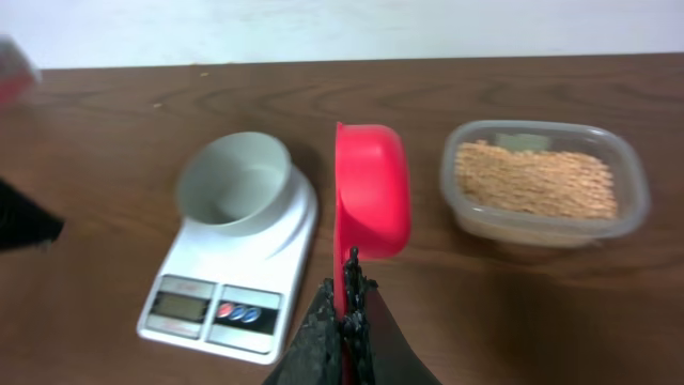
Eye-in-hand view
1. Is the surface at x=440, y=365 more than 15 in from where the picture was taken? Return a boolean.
False
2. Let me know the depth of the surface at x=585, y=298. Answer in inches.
Approx. 12.2 in
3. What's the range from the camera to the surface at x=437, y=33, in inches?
Approx. 20.1 in
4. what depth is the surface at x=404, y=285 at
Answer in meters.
Approx. 0.344 m
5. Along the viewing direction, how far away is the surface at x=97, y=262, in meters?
Approx. 0.421 m
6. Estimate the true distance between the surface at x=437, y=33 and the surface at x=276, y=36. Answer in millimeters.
Approx. 255 mm
